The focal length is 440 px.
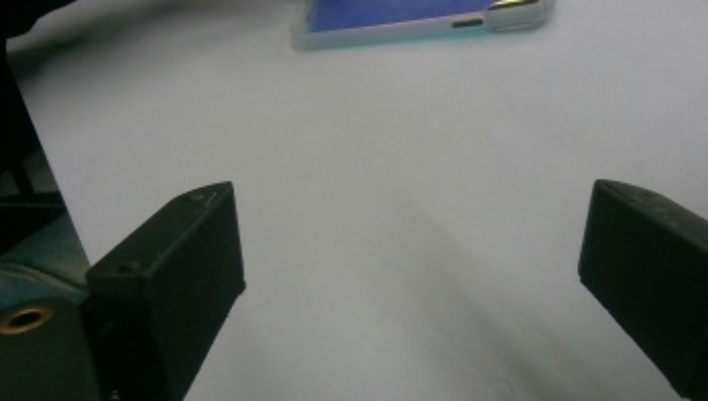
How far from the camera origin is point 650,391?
0.405ft

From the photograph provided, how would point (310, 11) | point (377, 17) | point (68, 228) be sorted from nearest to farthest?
point (377, 17) → point (310, 11) → point (68, 228)

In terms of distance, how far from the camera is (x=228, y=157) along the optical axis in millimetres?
232

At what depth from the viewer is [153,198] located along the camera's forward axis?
9.05 inches

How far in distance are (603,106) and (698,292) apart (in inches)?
5.59

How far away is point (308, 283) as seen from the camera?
0.18m

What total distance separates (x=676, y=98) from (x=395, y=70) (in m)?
0.13

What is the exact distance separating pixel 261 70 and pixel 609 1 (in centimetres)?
19.3

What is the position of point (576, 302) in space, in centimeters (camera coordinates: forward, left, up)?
(14.4, -7.5, -3.4)

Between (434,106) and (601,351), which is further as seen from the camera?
(434,106)

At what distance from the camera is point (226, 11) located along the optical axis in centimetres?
31.7

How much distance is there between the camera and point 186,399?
0.537 feet

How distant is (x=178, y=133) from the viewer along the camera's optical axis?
255 mm

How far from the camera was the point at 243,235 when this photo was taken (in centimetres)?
20.2

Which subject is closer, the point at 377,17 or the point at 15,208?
the point at 377,17

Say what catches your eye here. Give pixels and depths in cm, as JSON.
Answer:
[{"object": "phone", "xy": [422, 3], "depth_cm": 26.1}]

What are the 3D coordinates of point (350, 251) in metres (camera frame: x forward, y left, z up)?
(0.180, 0.001, -0.021)

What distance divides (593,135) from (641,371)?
3.77 inches
